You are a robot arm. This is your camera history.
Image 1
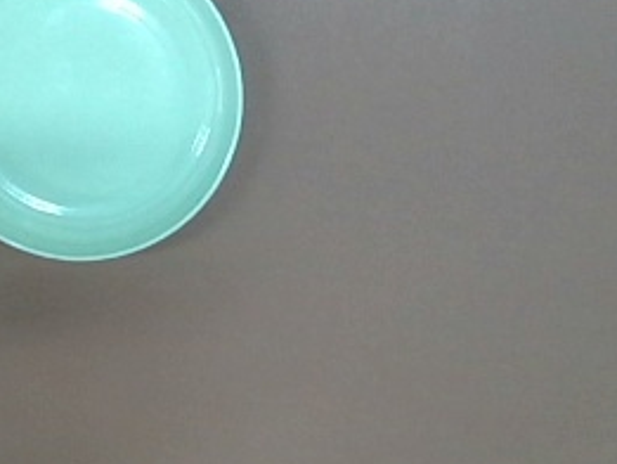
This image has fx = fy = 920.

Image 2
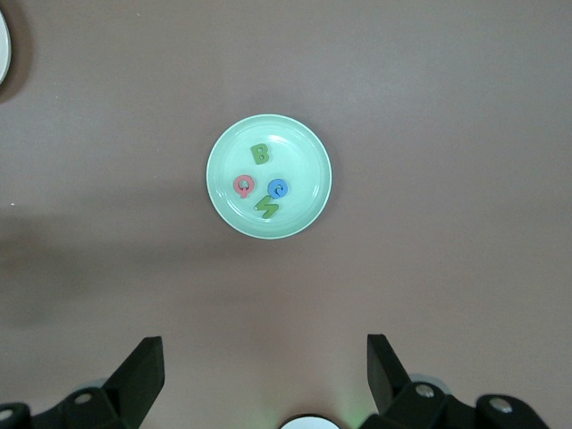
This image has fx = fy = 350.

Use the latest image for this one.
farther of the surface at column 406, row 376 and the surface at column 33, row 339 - the surface at column 33, row 339
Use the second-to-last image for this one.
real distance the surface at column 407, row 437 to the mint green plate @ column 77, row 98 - 31.6 cm
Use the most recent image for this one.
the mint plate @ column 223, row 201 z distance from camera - 56.8 cm
